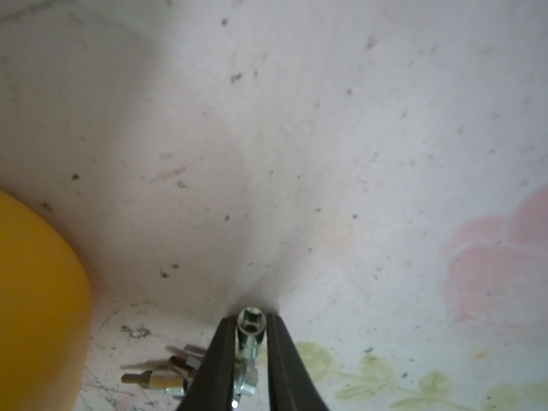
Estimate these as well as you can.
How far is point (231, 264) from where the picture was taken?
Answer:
That's 3.2 in.
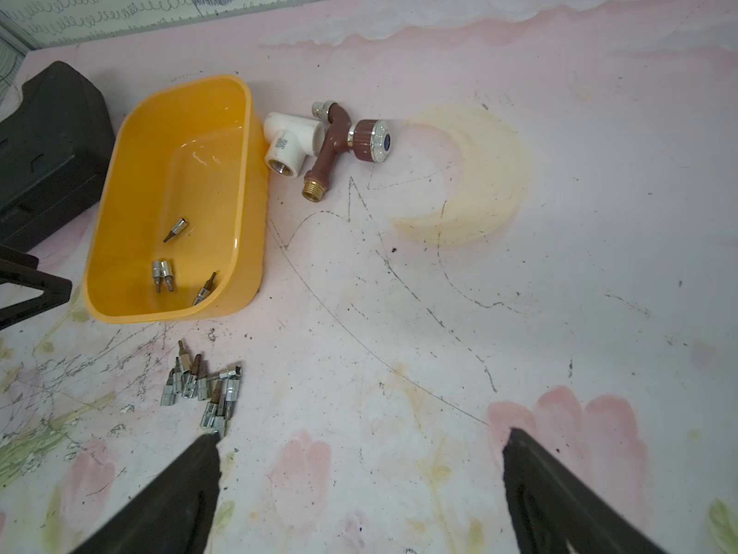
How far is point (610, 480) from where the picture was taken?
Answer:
That's 8.8 in.
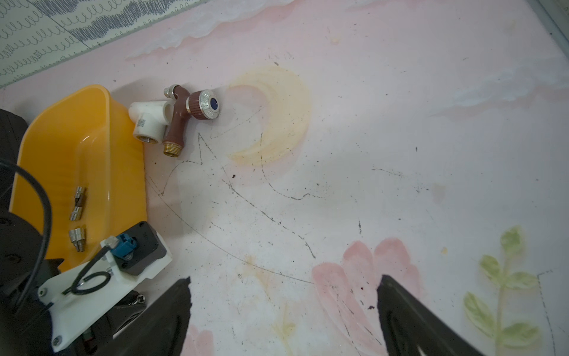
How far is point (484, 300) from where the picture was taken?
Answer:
That's 7.0 in.
